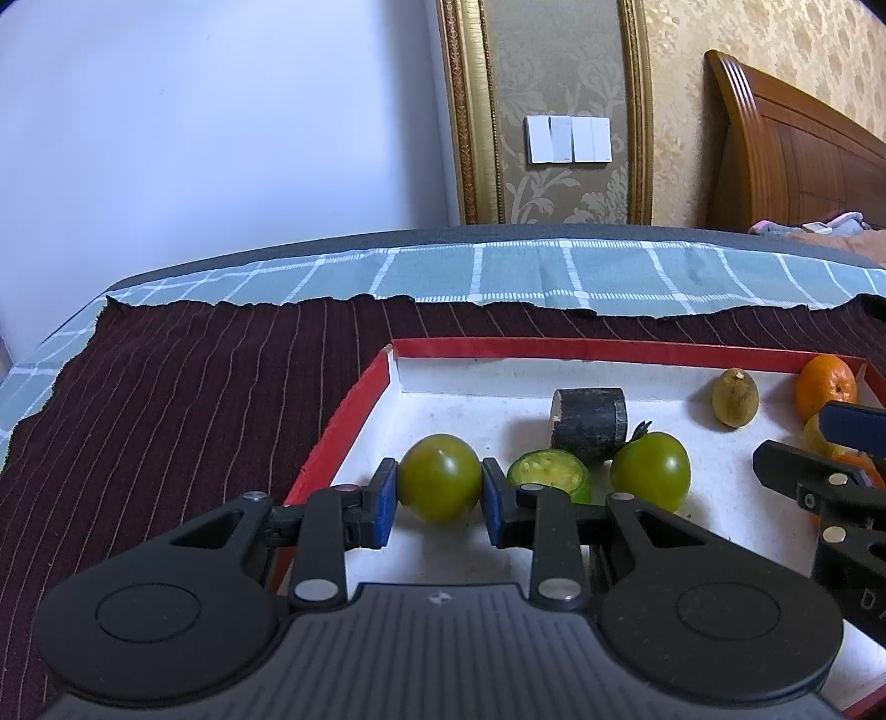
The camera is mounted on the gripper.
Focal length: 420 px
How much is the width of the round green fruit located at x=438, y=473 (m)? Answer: 0.030 m
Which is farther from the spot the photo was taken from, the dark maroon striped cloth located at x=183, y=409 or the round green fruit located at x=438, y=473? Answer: the dark maroon striped cloth
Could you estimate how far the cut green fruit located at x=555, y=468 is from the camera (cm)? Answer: 14.8 cm
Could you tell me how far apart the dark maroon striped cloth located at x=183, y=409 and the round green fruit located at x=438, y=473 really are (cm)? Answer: 21.0 cm
